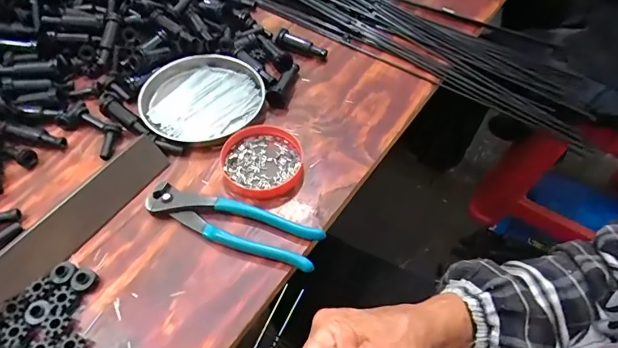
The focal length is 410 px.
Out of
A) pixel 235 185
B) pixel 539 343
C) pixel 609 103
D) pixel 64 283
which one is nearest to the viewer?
pixel 539 343

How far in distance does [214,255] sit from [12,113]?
0.269 meters

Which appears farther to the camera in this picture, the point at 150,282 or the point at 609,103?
the point at 609,103

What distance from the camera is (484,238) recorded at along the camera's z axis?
1.163 m

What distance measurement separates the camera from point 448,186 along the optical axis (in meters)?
1.330

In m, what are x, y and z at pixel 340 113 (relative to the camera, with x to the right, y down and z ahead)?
(0.036, -0.069, 0.470)

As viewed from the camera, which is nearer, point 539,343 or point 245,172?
point 539,343

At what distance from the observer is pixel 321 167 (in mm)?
422

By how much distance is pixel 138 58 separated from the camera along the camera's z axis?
0.468 meters

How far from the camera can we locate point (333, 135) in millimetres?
448

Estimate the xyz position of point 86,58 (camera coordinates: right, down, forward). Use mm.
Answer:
(-271, -141, 500)

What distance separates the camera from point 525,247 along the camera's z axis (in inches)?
43.52

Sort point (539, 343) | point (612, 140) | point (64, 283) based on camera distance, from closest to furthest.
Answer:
point (539, 343), point (64, 283), point (612, 140)

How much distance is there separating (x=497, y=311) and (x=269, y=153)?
0.252 meters

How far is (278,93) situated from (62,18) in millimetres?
285

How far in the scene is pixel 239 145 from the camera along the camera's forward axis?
436 millimetres

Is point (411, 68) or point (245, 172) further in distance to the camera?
point (411, 68)

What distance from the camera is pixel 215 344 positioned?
0.317 m

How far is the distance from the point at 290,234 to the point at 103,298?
0.538 ft

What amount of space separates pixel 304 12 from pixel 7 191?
418mm

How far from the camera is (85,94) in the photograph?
0.473 m

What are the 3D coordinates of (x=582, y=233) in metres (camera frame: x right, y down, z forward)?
(0.700, 0.153, 1.052)

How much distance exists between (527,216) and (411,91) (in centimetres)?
80.5
